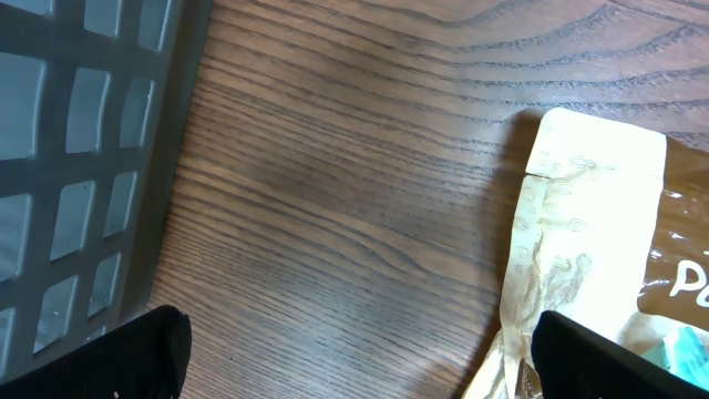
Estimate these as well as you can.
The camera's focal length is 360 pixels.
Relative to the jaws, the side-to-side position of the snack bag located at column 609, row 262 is 0.09m right.
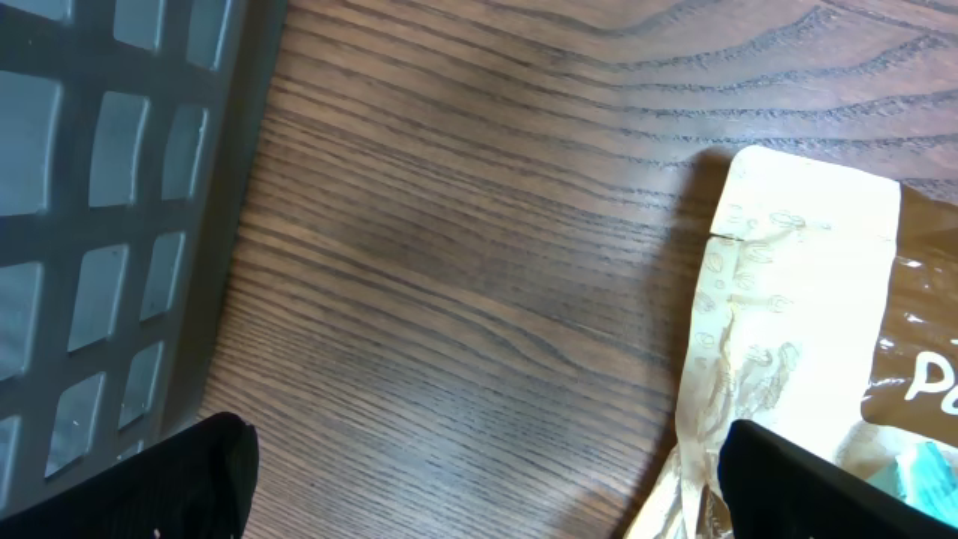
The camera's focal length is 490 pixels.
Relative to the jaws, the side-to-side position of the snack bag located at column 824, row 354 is 0.09m right.
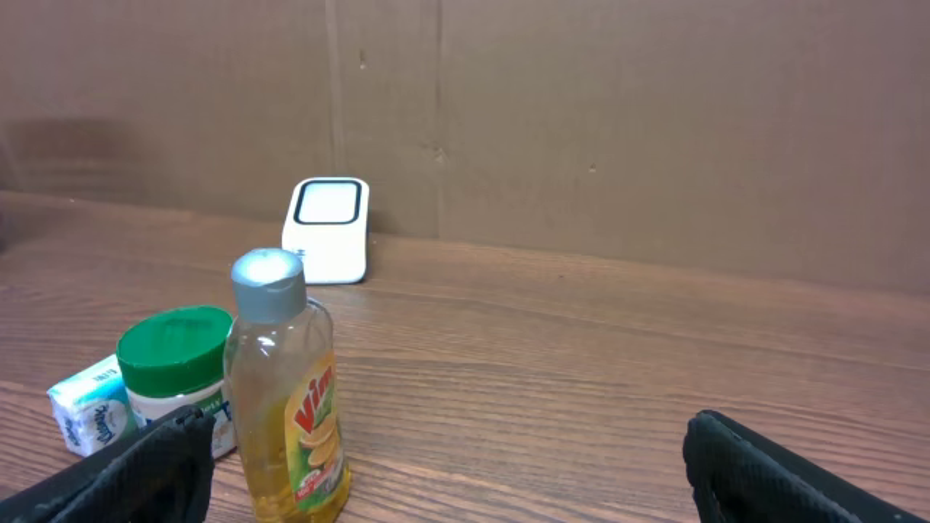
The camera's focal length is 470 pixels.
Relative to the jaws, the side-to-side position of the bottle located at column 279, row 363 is 0.08m left.
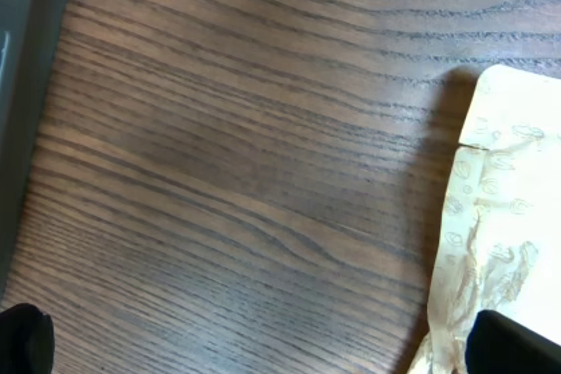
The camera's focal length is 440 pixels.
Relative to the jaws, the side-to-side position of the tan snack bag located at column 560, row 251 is 0.09m right.
